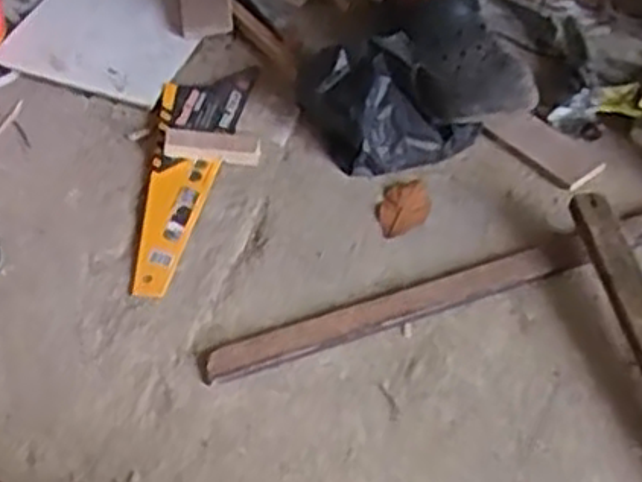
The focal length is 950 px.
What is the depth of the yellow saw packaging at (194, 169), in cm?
103.5
